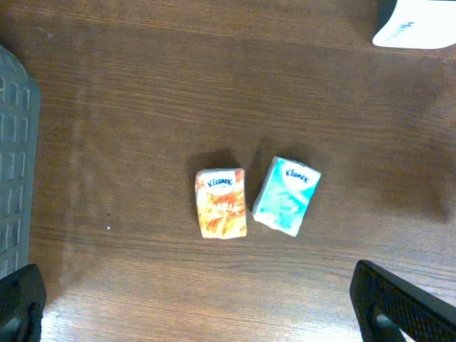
Determine the vertical component, in the gripper camera image, of the white barcode scanner's offset from the gripper's pointing line. Reply in plain English.
Answer: That's 7.0 centimetres up, gripper frame.
In the left-right direction, how far is the white barcode scanner from the fingers? Reply in plain English.
Answer: 22.0 centimetres right.
How far ahead of the fingertips, along the approach axis, is the white barcode scanner? Reply in plain English.
Answer: The white barcode scanner is 26.6 centimetres ahead.
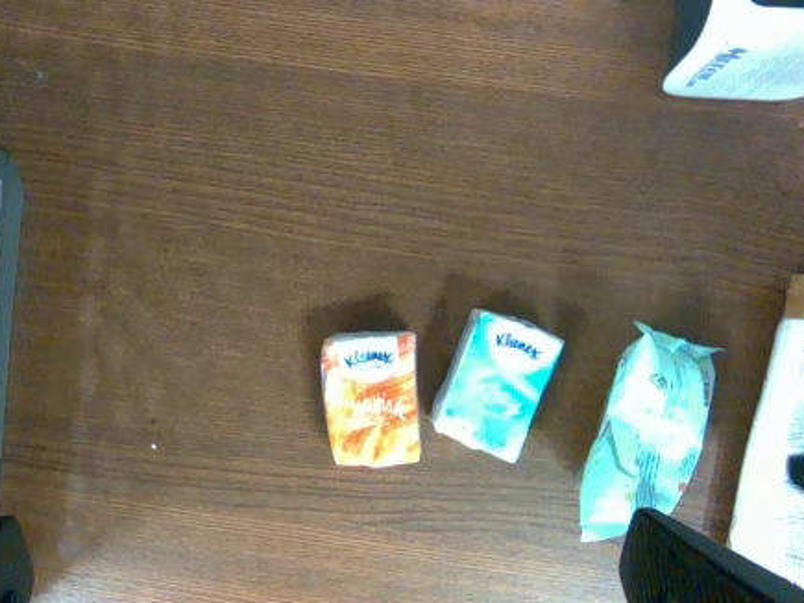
Determine the vertical component, in the gripper camera image, of the white barcode scanner's offset from the gripper's pointing line. Reply in plain English.
Answer: That's 7.0 centimetres up, gripper frame.
In the left-right direction, how far is the orange pack located at column 368, row 359 from the fingers? Reply in plain English.
Answer: 2.1 centimetres right.
How far ahead of the fingertips, along the approach axis, is the white barcode scanner? Reply in plain English.
Answer: The white barcode scanner is 26.4 centimetres ahead.
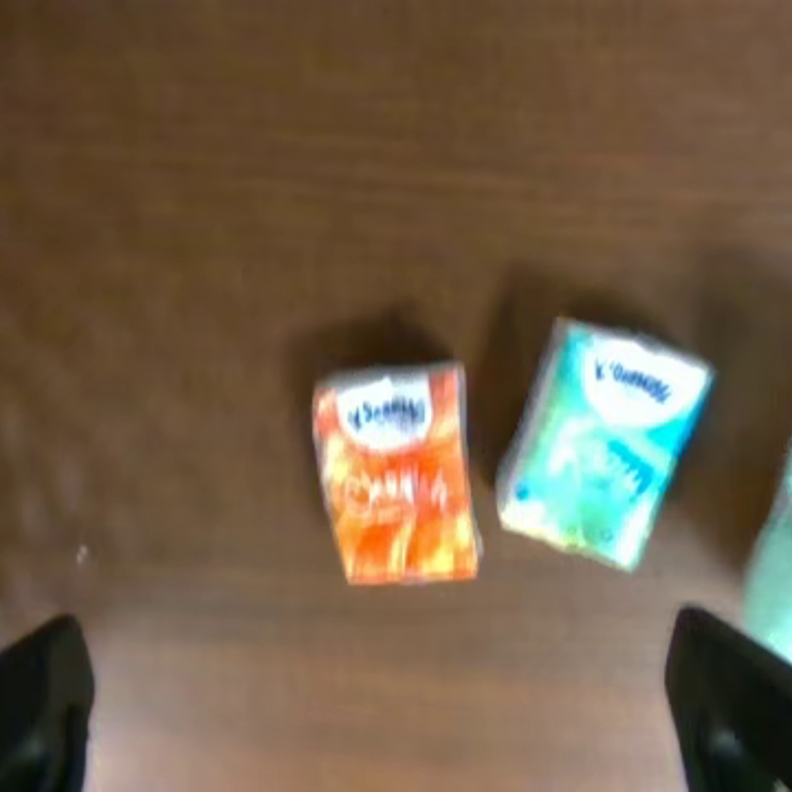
In the left-right direction, how far is the teal pouch located at column 619, row 388 from the fingers? Reply in plain English.
Answer: 7.8 centimetres right.
How far ahead of the fingertips, along the approach axis, is the orange pack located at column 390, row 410? Reply in plain English.
Answer: The orange pack is 15.2 centimetres ahead.
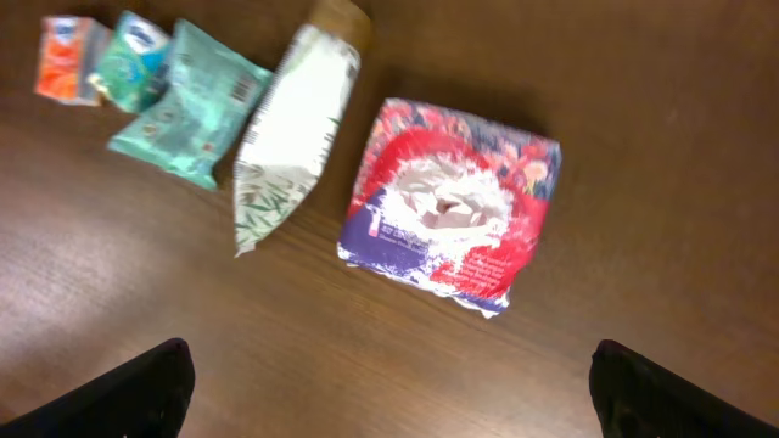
In the left-right direction, how far is the orange pack from the fingers? Reply in plain English.
Answer: 28.5 centimetres left.
How far ahead of the fingertips, along the approach axis, is the teal pouch located at column 179, row 138? Reply in plain English.
Answer: The teal pouch located at column 179, row 138 is 24.6 centimetres ahead.
